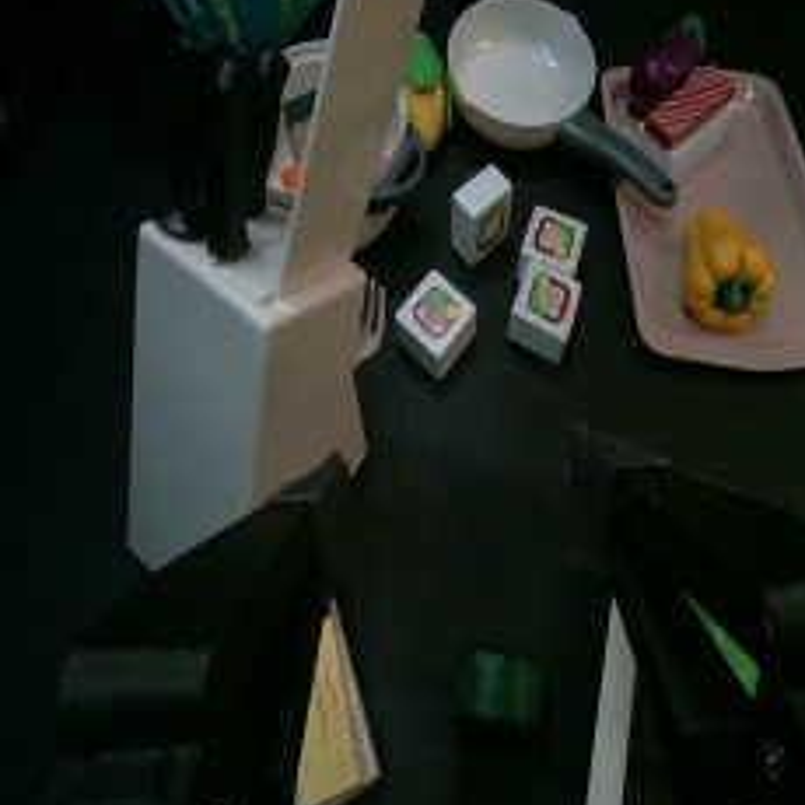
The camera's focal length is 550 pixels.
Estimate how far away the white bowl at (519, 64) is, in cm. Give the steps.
Actual span ≈ 11.6 cm
Edge pixels: (449, 71), (596, 71)
Span in the image = 596 − 449 = 147 px
Depth = focal length × actual span ÷ span in the image = 550 × 11.6 ÷ 147 = 43.4 cm
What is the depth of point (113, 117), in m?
0.425
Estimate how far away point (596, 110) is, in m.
0.451
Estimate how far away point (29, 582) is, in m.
0.285
